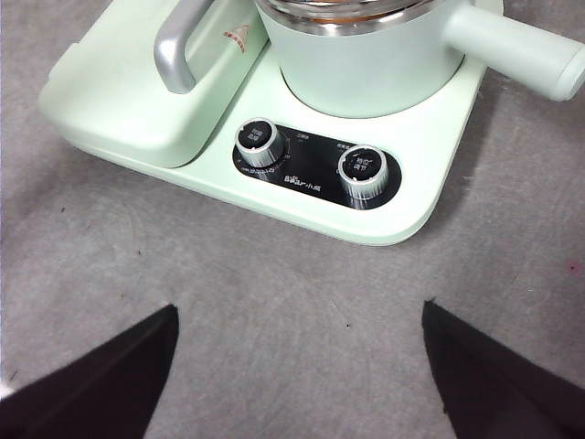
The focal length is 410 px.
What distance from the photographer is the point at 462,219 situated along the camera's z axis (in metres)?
0.323

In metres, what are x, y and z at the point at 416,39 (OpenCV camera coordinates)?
(0.072, -0.111, 0.258)

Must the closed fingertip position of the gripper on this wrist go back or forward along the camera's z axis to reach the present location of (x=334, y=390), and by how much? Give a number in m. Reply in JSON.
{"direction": "forward", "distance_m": 0.167}

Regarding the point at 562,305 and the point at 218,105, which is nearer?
the point at 562,305

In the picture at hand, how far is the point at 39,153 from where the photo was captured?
46.5cm

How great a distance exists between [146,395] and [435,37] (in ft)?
0.843

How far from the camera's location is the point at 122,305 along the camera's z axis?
358mm

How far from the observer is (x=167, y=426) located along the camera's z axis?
305mm

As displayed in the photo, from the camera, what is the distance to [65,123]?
350 millimetres

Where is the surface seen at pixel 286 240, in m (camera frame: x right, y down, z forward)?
(-0.011, 0.019, 0.350)

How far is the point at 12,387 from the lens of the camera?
34.7 cm

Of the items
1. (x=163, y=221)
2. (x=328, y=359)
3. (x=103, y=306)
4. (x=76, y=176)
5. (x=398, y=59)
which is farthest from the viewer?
(x=76, y=176)

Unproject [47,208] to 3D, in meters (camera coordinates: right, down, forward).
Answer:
(-0.260, -0.010, 0.426)

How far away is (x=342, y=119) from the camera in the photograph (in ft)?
1.058

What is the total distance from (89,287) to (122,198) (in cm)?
9.2

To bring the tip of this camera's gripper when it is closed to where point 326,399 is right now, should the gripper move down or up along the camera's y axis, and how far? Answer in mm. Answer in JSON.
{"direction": "down", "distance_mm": 97}

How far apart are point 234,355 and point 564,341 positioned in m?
0.230

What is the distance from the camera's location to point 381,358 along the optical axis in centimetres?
29.2

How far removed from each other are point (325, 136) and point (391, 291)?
12.8cm

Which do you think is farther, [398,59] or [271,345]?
[271,345]

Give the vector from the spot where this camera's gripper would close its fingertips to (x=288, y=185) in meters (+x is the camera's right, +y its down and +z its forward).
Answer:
(-0.010, -0.054, 0.183)

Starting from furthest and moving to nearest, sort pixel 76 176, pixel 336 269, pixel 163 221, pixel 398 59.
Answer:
1. pixel 76 176
2. pixel 163 221
3. pixel 336 269
4. pixel 398 59

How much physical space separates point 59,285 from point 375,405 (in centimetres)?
29.7

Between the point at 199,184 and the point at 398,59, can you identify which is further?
the point at 199,184

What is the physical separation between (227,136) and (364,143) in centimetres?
11.3

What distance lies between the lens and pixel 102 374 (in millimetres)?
84

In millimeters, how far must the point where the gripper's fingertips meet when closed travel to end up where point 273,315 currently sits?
207
